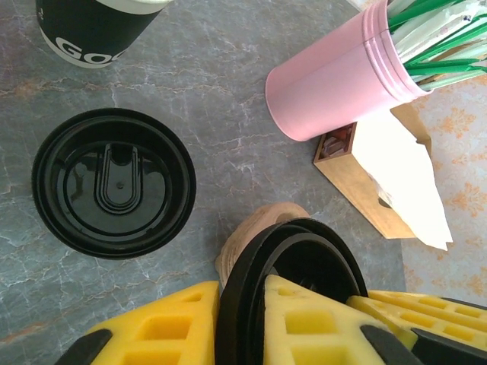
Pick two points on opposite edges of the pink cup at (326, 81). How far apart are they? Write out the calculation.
True size ≈ 15.4 cm
Edge pixels: (268, 108), (396, 50)
Size in pixels = √((396 − 268)² + (108 − 50)²) = 141 px
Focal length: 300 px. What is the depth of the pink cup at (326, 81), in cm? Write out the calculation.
Depth = focal length × true size ÷ size in pixels = 300 × 15.4 ÷ 141 = 32.8 cm
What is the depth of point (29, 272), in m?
0.200
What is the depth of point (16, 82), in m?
0.215
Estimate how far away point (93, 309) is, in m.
0.219
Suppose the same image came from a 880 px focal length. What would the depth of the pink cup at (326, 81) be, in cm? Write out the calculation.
Depth = focal length × true size ÷ size in pixels = 880 × 15.4 ÷ 141 = 96.1 cm
